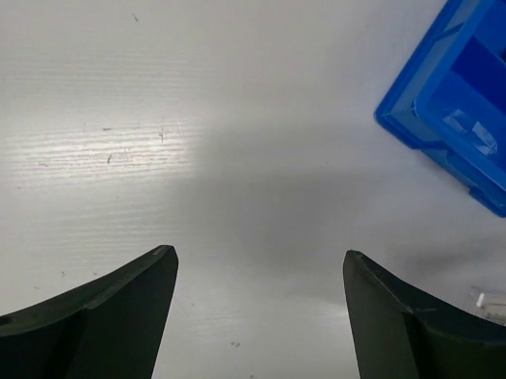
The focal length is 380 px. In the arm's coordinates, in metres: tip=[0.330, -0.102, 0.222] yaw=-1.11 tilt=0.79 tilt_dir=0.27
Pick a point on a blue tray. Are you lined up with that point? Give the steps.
Blue tray: pixel (458, 104)
Spot straight below the gripper: (224, 208)
Error right in the picture ≈ 0.228 m
Error up in the picture ≈ 0.102 m
Picture right, in the arm's axes = (cos(yaw), sin(yaw)) = (cos(-1.11), sin(-1.11)) = (0.445, -0.896)
Picture up, in the arm's axes = (-sin(yaw), cos(yaw)) = (0.896, 0.445)
Move = error right · picture right + error up · picture up = 0.228 · (0.445, -0.896) + 0.102 · (0.896, 0.445) = (0.193, -0.159) m
Target = tip + move = (0.330, -0.102) + (0.193, -0.159) = (0.523, -0.261) m
Distance to move = √(0.193² + (-0.159)²) = 0.250 m
Lined up (within 0.02 m)? 0.250 ≥ 0.02, so no
